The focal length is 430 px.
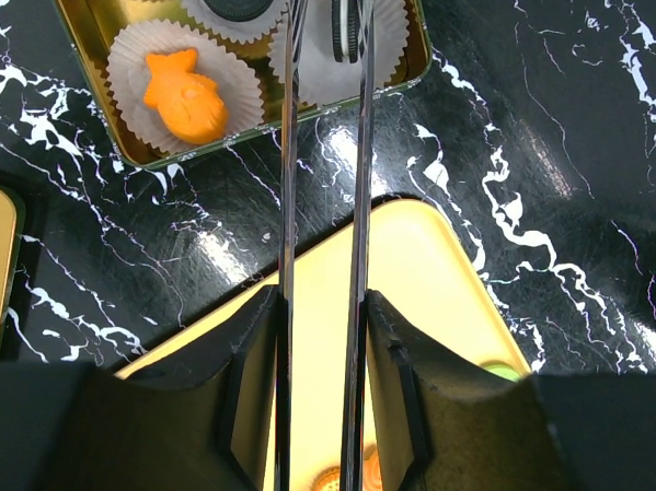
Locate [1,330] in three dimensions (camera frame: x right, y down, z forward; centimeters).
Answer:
(-21.9, 5.7, 28.3)

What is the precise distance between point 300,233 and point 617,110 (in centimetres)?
22.9

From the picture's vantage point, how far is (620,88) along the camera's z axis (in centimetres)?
28.0

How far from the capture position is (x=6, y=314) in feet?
0.924

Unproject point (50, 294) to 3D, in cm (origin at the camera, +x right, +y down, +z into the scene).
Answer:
(-18.9, 3.4, 28.8)

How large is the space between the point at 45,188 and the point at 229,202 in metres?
0.116

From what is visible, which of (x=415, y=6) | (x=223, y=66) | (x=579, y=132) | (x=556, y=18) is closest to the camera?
(x=415, y=6)

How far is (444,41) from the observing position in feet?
0.865

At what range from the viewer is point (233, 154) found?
273 millimetres

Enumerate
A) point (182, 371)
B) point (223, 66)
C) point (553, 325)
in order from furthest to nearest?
point (553, 325)
point (223, 66)
point (182, 371)

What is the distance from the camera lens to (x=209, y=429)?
62mm

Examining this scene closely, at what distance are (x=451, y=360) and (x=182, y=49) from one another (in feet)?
0.759

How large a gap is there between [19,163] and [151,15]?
12.4 cm

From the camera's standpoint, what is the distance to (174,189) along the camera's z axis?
0.905ft

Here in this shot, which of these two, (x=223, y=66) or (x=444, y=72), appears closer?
(x=223, y=66)

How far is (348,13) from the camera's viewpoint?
0.518 feet

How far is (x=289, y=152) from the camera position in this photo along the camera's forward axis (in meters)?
0.141

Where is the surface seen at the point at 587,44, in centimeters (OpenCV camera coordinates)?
(16.7, -13.0, 27.1)

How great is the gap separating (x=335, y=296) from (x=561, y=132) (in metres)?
0.190

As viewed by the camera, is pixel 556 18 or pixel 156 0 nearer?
pixel 156 0

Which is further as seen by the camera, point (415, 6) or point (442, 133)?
point (442, 133)

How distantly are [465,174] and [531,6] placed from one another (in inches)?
4.32

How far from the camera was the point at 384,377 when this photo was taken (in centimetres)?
10.2
